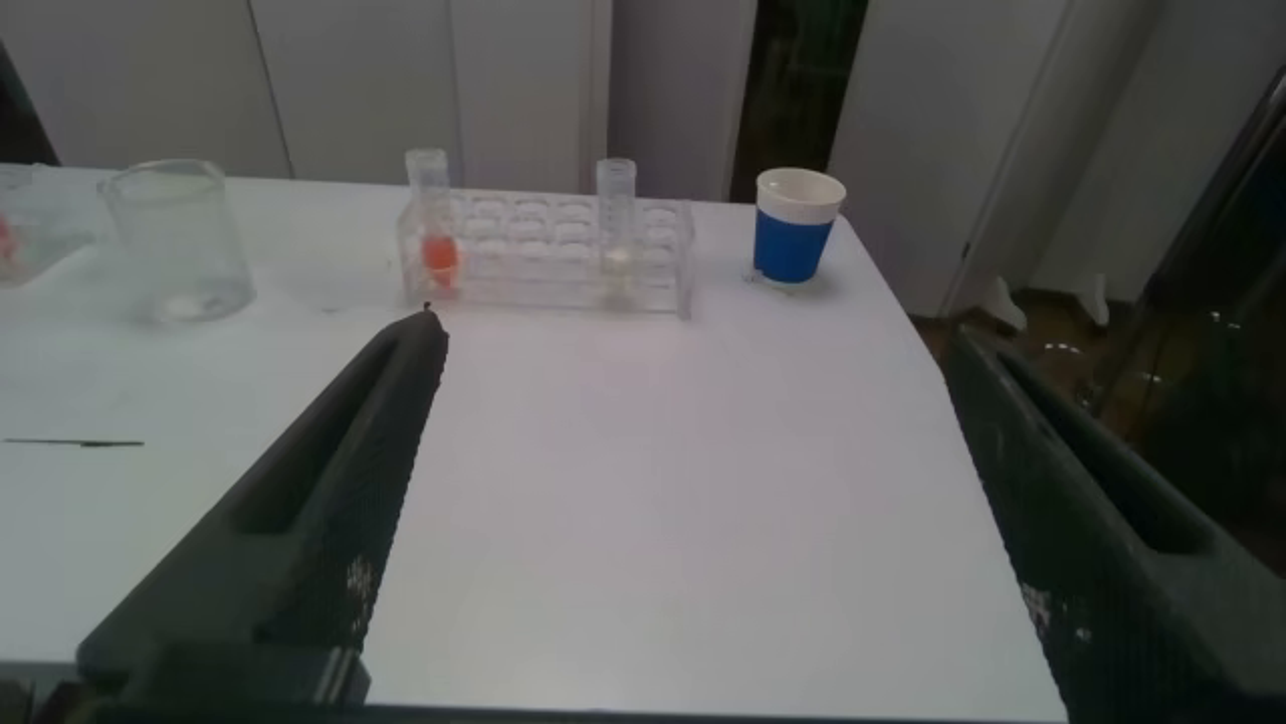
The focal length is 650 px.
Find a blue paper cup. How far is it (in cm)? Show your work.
Pixel: (800, 194)
Endpoints: (796, 283), (802, 169)
Size in the image = √((802 - 796)² + (283 - 169)²) = 114 px
True size ≈ 10.5 cm
Depth = focal length × true size / size in the image = 650 × 10.5 / 114 = 59.9 cm
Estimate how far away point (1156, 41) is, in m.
1.54
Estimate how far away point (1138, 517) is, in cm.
8.2
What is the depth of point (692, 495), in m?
0.40
